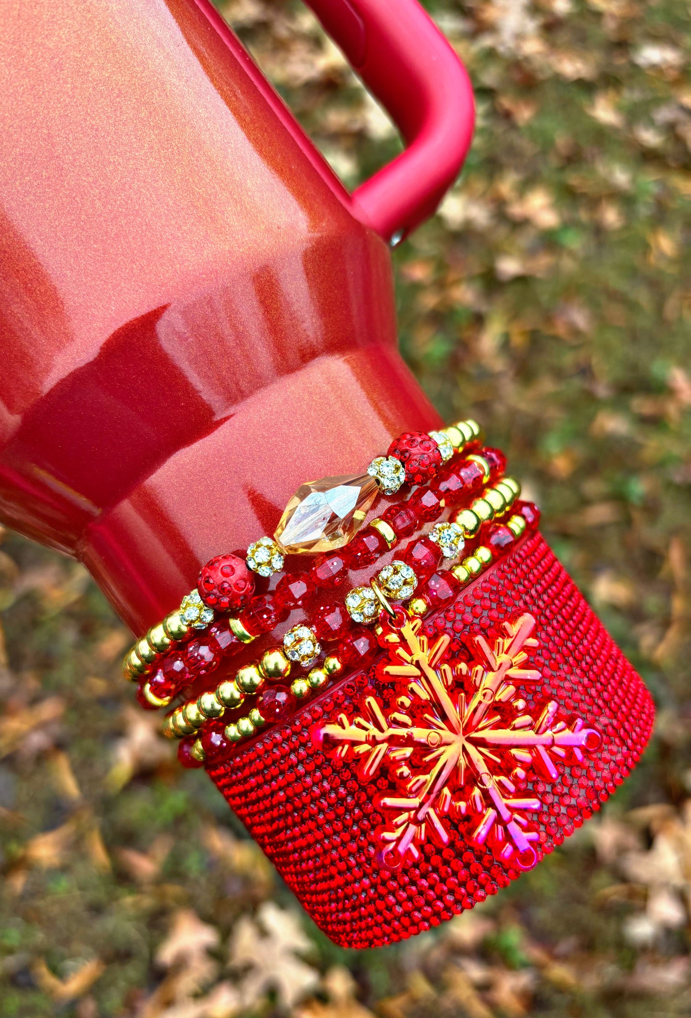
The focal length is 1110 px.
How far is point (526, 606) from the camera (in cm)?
22.4
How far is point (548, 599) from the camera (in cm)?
23.0
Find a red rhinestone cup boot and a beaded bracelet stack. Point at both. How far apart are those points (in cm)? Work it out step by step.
Red rhinestone cup boot: pixel (446, 756), depth ~ 21.3 cm
Beaded bracelet stack: pixel (331, 622), depth ~ 21.2 cm
Difference across the image ~ 3.4 cm
Depth difference = 21.3 - 21.2 = 0.1 cm
Straight-line distance = sqrt(difference across the image**2 + depth difference**2) = sqrt(3.4**2 + 0.1**2) = 3.4 cm
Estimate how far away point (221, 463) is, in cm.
21.3
